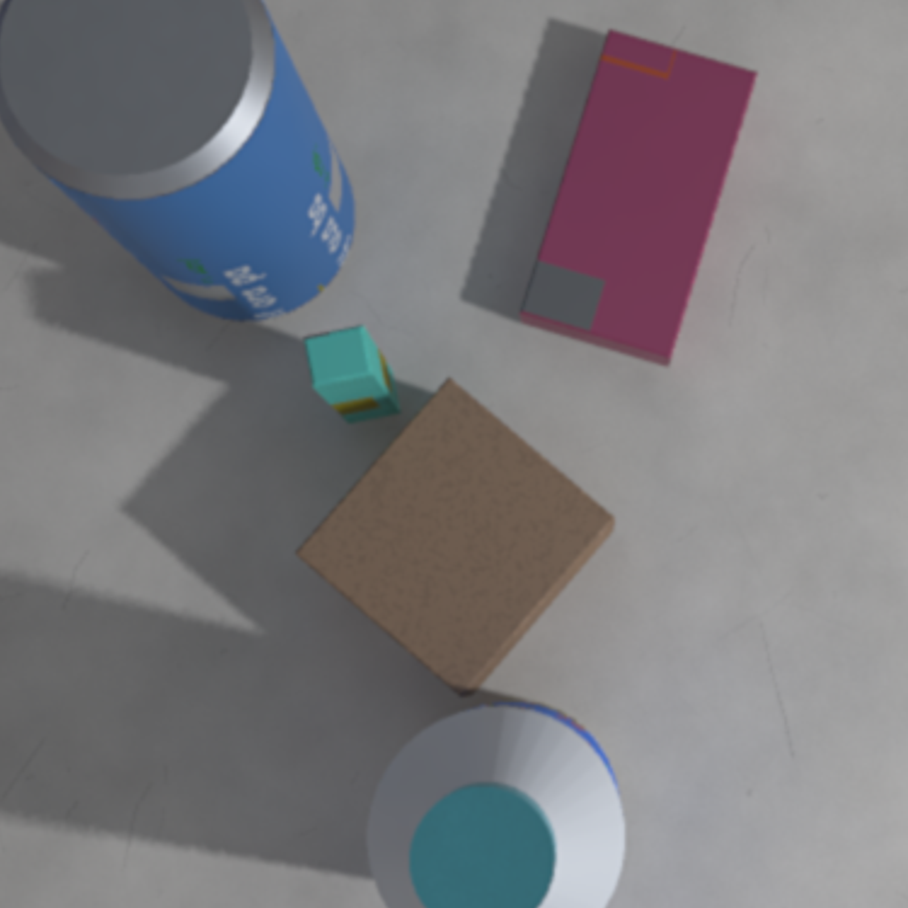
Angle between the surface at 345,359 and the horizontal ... 0 degrees
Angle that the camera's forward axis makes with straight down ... 10 degrees
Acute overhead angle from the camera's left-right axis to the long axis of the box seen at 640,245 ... 72 degrees
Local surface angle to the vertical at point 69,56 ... 90 degrees
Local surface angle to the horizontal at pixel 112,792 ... 0 degrees
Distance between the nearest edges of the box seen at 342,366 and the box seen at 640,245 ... 42 millimeters
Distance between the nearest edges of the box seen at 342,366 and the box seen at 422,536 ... 12 millimeters
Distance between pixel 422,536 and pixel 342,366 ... 52 millimeters
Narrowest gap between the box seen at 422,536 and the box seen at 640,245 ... 31 millimeters
